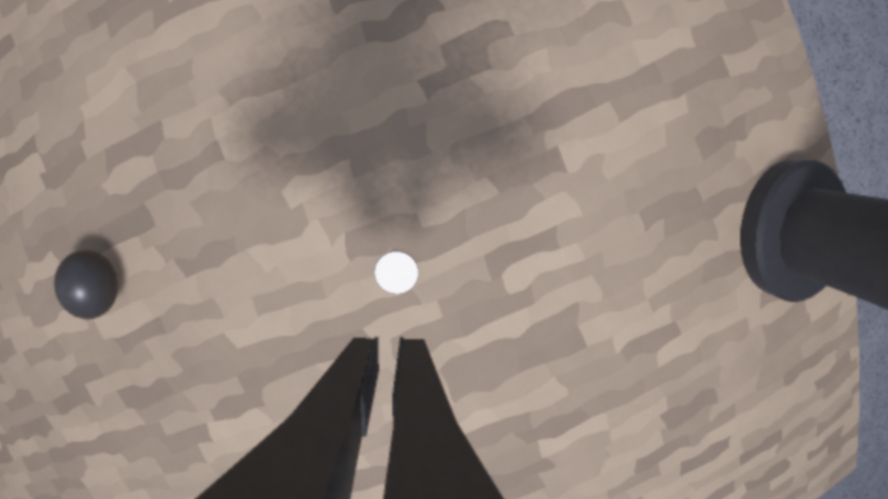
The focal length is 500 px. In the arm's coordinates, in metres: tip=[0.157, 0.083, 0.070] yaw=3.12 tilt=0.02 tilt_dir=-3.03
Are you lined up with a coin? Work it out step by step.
Coin: at (397, 272)
Where the gripper would land: (398, 275)
Offset right in the picture: about -0.001 m
Offset up in the picture: about 0.001 m
Picture right, in the arm's axes = (cos(yaw), sin(yaw)) = (cos(3.12), sin(3.12)) = (-1.000, 0.022)
Picture up, in the arm's axes = (-sin(yaw), cos(yaw)) = (-0.022, -1.000)
Move = offset right * picture right + offset up * picture up = -0.001 * (-1.000, 0.022) + 0.001 * (-0.022, -1.000) = (0.001, -0.001) m
New position = tip + move = (0.157, 0.083) + (0.001, -0.001) = (0.158, 0.082) m
Distance to move = sqrt(0.001^2 + (-0.001)^2) = 0.001 m
Lined up (within 0.02 m)? 0.001 < 0.02, so yes
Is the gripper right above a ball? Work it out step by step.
Ball: at (86, 285)
Where the gripper would land: (398, 275)
Offset right in the picture: about -0.167 m
Offset up in the picture: about -0.004 m
Picture right, in the arm's axes = (cos(yaw), sin(yaw)) = (cos(3.12), sin(3.12)) = (-1.000, 0.022)
Picture up, in the arm's axes = (-sin(yaw), cos(yaw)) = (-0.022, -1.000)
Move = offset right * picture right + offset up * picture up = -0.167 * (-1.000, 0.022) + (-0.004) * (-0.022, -1.000) = (0.167, 0.000) m
New position = tip + move = (0.157, 0.083) + (0.167, 0.000) = (0.324, 0.083) m
Distance to move = sqrt(0.167^2 + 0.000^2) = 0.167 m
Lined up (within 0.02 m)? 0.167 >= 0.02, so no
